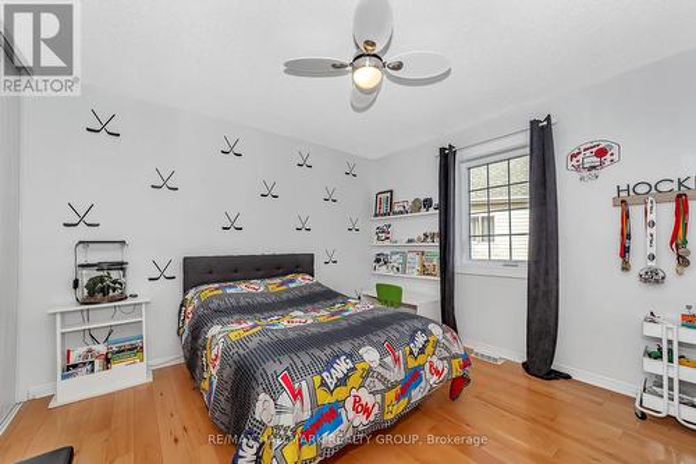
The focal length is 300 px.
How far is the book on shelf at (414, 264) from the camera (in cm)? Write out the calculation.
Edges: (414, 251), (414, 275)
Real size ≈ 32.6 cm
Size in pixels = 275 − 251 = 24 px
Distance from the camera = focal length × real size / size in pixels = 300 × 32.6 / 24 = 407.5 cm
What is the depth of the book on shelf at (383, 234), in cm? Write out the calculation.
Edges: (384, 223), (384, 243)
Real size ≈ 30.2 cm
Size in pixels = 243 − 223 = 20 px
Distance from the camera = focal length × real size / size in pixels = 300 × 30.2 / 20 = 453.0 cm
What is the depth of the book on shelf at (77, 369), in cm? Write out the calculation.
Edges: (61, 373), (94, 366)
Real size ≈ 26.7 cm
Size in pixels = √((94 − 61)² + (373 − 366)²) = 34 px
Distance from the camera = focal length × real size / size in pixels = 300 × 26.7 / 34 = 235.6 cm
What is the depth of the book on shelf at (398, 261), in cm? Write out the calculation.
Edges: (398, 250), (398, 274)
Real size ≈ 32.8 cm
Size in pixels = 274 − 250 = 24 px
Distance from the camera = focal length × real size / size in pixels = 300 × 32.8 / 24 = 410.0 cm
